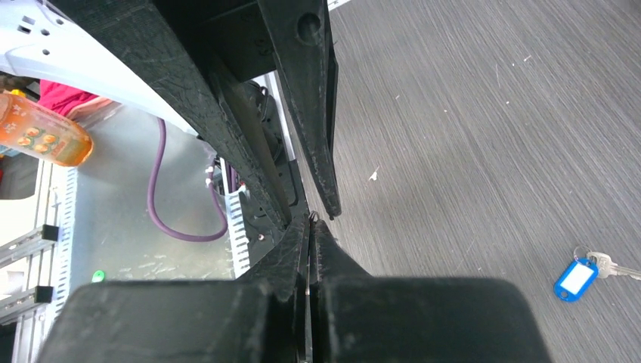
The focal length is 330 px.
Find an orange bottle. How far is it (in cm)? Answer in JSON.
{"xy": [38, 132], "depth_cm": 57.2}
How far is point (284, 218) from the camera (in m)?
0.141
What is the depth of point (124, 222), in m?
0.571
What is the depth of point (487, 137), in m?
0.400
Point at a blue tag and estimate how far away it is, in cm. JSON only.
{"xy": [575, 281], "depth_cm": 31.9}
